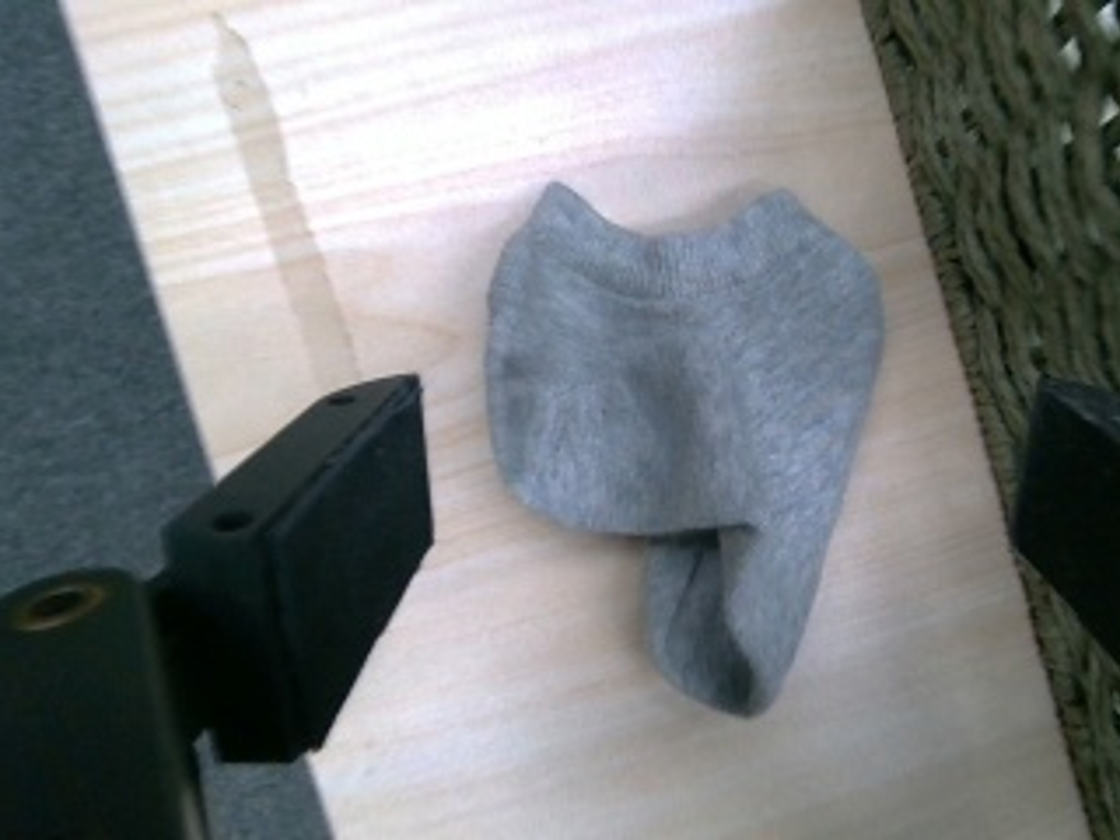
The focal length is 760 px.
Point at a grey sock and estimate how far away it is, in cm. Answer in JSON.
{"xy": [684, 355], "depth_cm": 16.3}
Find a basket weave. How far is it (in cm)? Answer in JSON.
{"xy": [1065, 96], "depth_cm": 12.2}
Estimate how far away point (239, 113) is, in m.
0.165
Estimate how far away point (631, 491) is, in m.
0.165
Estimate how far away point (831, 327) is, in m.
0.166
